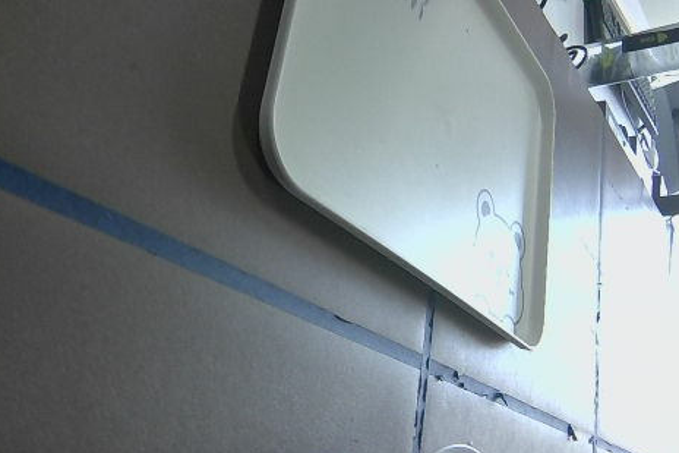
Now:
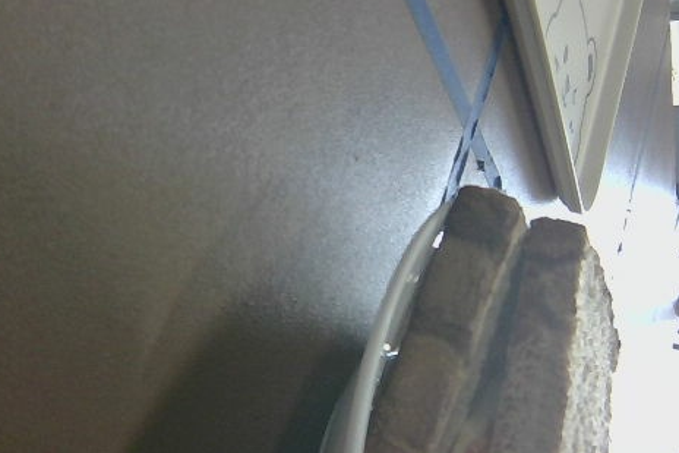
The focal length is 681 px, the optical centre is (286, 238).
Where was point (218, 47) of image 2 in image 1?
[283, 452]
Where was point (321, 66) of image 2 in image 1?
[328, 418]
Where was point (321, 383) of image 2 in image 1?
out of view
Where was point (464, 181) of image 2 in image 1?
[429, 396]
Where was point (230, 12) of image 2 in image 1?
[284, 435]
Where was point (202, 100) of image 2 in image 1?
out of view
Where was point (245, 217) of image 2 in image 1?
out of view
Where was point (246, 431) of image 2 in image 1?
out of view
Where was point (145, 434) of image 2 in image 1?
out of view
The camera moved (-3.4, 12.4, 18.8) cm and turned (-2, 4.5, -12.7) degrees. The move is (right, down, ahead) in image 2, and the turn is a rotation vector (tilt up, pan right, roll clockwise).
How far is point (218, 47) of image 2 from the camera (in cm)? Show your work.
Match in image 1: (283, 452)
Lens distortion: small
Corrected for the turn = (283, 452) rotated by (2, -4.5, 12.7) degrees = (186, 416)
Parallax in y = 416 − 47 = 369 px
Pixels from centre = 416 − 238 = 178 px
Depth = (focal length × move down − pixels from centre × move ahead) / parallax = (681 × 12.4 − 178 × 18.8) / 369 = (8444.4 − 3346.4) / 369 = 5098 / 369 = 13.8 cm
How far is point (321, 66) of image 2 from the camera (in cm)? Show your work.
Match in image 1: (328, 418)
Lens distortion: small
Corrected for the turn = (328, 418) rotated by (2, -4.5, 12.7) degrees = (237, 392)
Parallax in y = 392 − 66 = 326 px
Pixels from centre = 392 − 238 = 154 px
Depth = (focal length × move down − pixels from centre × move ahead) / parallax = (681 × 12.4 − 154 × 18.8) / 326 = (8444.4 − 2895.2) / 326 = 5549.2 / 326 = 17.0 cm
